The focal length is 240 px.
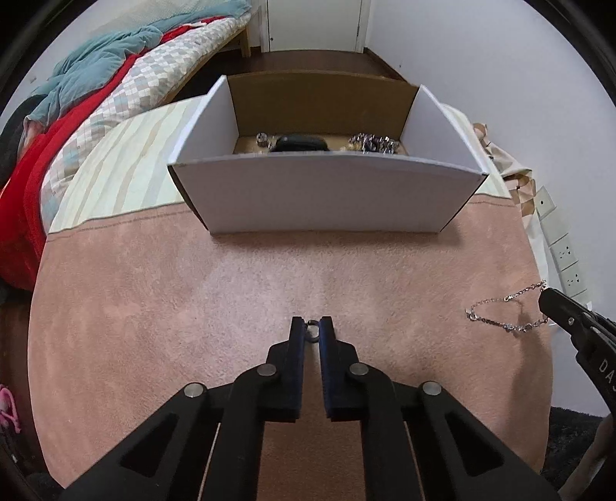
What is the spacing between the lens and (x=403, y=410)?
0.213ft

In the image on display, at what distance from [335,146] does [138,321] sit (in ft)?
0.723

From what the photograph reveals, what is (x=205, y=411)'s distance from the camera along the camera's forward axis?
61mm

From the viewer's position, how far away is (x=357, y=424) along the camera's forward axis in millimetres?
113

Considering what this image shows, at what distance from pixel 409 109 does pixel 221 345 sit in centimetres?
25.1

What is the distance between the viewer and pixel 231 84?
6.00 inches

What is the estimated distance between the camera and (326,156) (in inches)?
3.96

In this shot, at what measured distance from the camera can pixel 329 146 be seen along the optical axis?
20.2 centimetres

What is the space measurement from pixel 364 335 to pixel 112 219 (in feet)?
0.793

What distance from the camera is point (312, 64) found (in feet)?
4.223

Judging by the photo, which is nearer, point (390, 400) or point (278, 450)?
point (390, 400)

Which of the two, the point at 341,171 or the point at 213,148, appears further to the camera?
the point at 213,148

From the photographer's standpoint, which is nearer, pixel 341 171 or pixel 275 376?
pixel 275 376

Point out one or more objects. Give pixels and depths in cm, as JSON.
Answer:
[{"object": "box", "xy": [327, 200], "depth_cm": 13.2}, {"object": "pink mat", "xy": [153, 308], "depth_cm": 13.7}]

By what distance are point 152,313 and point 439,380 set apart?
0.198 metres

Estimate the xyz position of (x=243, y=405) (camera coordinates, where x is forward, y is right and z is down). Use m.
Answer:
(0.060, -0.020, 0.044)

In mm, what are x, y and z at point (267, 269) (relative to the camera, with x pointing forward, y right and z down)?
(152, -27, 5)

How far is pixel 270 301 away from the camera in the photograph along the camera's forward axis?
0.143 m
